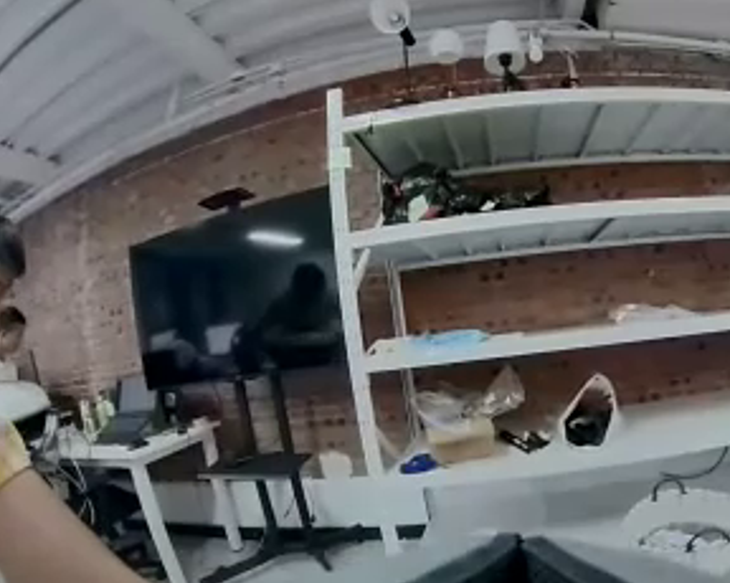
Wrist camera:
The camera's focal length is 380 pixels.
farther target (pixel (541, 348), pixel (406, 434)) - Pixel (406, 434).
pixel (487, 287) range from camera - 1.82m.
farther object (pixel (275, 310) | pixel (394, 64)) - Pixel (394, 64).
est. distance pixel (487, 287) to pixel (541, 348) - 0.72m.
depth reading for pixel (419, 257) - 1.78m.
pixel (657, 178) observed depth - 1.53m.
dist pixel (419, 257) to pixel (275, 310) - 0.67m.
